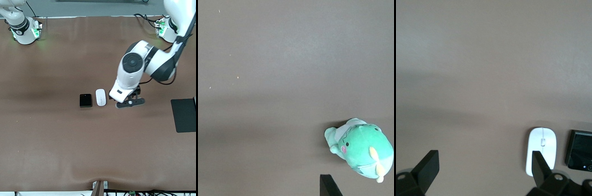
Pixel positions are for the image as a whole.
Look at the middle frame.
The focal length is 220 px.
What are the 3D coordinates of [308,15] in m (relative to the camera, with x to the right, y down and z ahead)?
(0.031, -0.213, 0.574)

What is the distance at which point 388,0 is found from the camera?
587 mm

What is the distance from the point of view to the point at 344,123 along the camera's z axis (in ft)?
2.041

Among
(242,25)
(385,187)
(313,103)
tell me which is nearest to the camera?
(242,25)

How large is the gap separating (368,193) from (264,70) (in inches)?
18.31

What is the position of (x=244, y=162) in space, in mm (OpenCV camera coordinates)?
(-148, 185, 613)

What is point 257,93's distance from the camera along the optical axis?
0.590m

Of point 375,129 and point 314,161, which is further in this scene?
point 314,161

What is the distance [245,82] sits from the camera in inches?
22.96

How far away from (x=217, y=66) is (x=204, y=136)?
0.657 feet

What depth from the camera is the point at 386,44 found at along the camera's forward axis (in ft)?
1.979

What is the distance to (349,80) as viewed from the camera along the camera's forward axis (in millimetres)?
607

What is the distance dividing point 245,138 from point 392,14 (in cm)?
51.0

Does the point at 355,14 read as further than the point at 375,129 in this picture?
Yes

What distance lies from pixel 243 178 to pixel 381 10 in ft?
1.940

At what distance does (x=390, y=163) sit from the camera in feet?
1.506

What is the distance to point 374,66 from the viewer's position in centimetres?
60.8
